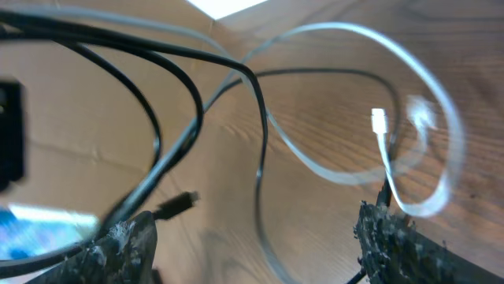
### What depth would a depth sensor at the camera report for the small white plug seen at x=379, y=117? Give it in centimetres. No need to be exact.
31

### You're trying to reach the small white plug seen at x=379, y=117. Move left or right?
right

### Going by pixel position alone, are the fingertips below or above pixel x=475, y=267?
above

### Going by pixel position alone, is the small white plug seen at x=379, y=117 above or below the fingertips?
above

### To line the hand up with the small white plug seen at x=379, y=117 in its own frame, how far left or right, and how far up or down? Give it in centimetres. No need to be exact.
16 right, then 3 down

